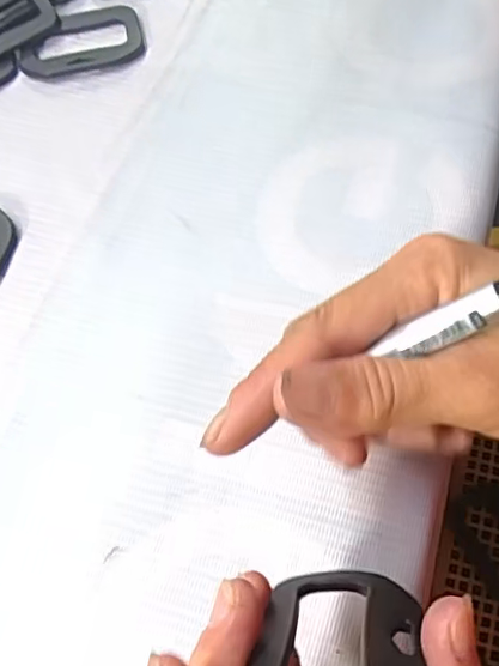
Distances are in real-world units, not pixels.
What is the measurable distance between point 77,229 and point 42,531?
12.8cm

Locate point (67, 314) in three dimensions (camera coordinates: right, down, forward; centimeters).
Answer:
(-7.3, -0.7, 28.4)

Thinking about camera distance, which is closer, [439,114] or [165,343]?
[165,343]

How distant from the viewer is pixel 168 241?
294 millimetres

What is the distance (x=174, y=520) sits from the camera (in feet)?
0.785

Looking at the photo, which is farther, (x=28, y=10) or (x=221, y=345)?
(x=28, y=10)

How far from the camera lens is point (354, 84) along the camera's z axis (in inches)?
12.75

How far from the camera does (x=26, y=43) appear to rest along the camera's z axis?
1.163 ft

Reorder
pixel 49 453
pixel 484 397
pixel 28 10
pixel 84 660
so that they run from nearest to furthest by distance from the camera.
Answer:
pixel 484 397 → pixel 84 660 → pixel 49 453 → pixel 28 10

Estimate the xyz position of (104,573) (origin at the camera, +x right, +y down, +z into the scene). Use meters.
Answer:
(-0.048, 0.082, 0.235)

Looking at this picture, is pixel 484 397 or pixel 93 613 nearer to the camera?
pixel 484 397

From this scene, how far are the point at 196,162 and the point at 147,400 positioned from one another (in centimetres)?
11.6

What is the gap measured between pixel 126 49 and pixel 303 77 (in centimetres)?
9.1

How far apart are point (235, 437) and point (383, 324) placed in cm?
5.1

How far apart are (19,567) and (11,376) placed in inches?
2.88

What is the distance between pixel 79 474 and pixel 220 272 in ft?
0.318

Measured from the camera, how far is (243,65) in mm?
340

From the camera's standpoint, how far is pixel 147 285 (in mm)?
286

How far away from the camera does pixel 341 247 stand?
280mm

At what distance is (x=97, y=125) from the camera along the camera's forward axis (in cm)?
32.8

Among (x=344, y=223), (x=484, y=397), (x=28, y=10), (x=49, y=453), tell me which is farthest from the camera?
(x=28, y=10)

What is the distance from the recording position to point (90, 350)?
0.903 feet

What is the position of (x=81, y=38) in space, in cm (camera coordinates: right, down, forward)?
(-8.3, -14.8, 35.4)
